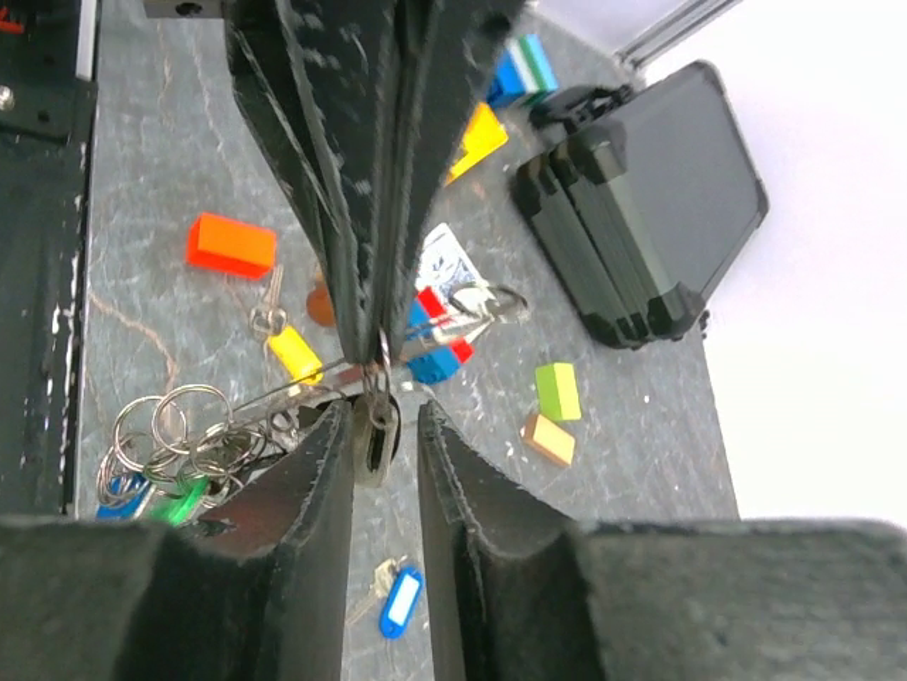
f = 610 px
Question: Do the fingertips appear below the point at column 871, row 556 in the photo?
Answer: No.

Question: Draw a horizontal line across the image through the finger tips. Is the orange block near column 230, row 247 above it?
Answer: Yes.

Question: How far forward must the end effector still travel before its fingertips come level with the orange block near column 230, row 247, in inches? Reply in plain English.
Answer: 8 in.

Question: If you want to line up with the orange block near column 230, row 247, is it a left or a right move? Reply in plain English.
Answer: It's left for the orange block near column 230, row 247.

